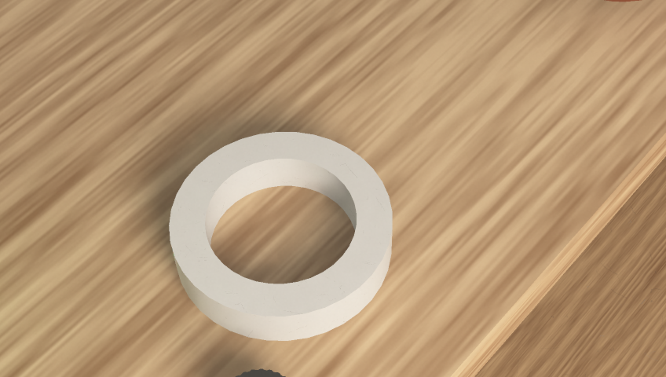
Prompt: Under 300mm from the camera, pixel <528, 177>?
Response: no

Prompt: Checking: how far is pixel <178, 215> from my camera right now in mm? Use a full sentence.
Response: In this image, the depth of pixel <178, 215> is roughly 570mm.

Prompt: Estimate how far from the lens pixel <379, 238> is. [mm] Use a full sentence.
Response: The estimated depth of pixel <379, 238> from the camera is 559mm.

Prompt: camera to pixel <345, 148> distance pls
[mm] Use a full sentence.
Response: The depth of pixel <345, 148> is 593mm.

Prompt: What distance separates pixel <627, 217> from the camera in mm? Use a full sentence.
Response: Seen from the camera, pixel <627, 217> lies at a depth of 1362mm.

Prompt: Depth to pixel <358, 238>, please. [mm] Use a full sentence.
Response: Measured from the camera, pixel <358, 238> is 559mm away.

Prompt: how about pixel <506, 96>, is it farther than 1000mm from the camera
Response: no

